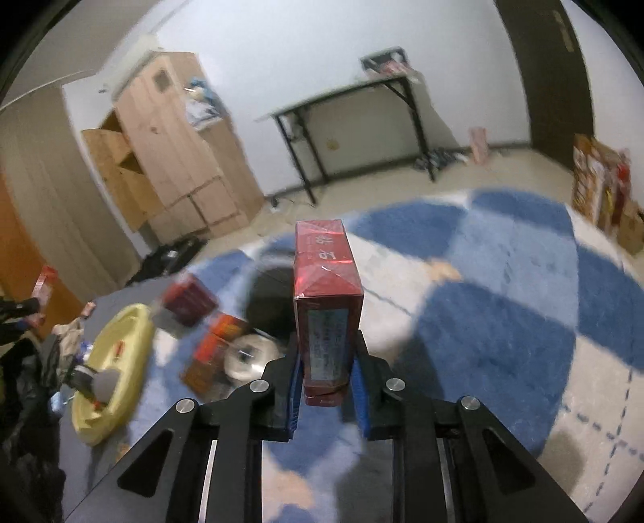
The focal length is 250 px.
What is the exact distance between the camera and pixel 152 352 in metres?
0.325

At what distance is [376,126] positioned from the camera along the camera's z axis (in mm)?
1725

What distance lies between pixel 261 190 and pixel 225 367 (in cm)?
227.9

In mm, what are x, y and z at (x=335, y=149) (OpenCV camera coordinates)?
(84, -1048, 1918)

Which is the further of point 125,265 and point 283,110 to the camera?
point 125,265

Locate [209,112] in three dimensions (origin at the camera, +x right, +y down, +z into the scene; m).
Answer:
(-0.901, -1.251, 1.467)

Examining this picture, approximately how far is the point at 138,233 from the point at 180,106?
57.85 inches

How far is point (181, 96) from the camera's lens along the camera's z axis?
1262 mm

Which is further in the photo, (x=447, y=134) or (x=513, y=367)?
(x=447, y=134)

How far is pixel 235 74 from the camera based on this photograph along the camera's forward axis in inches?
58.46

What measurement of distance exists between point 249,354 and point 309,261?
0.153m

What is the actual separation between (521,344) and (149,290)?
0.712 meters

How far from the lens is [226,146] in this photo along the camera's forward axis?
1766 mm

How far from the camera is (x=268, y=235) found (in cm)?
169.1

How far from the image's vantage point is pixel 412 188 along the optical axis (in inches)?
60.10

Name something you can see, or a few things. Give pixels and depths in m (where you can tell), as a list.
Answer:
- red cigarette pack (326, 306): 0.082 m
- blue checked rug (503, 322): 0.154 m
- loose boxes (213, 346): 0.239 m
- basin (117, 346)
- black roll (270, 298): 0.198 m

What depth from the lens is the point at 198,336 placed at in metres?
0.307

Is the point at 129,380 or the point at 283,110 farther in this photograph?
the point at 283,110
